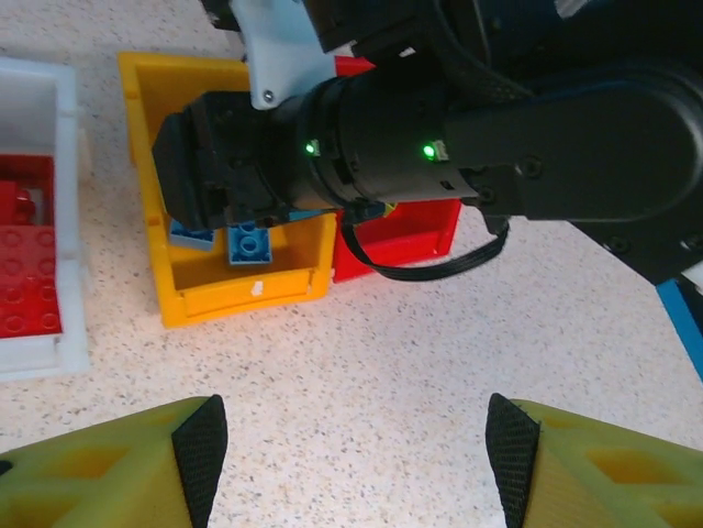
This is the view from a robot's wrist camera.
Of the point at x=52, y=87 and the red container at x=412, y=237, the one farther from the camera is the red container at x=412, y=237.
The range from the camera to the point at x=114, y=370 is 28.4 cm.
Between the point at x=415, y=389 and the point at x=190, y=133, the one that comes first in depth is the point at x=190, y=133.
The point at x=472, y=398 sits 39.0 cm from the camera.
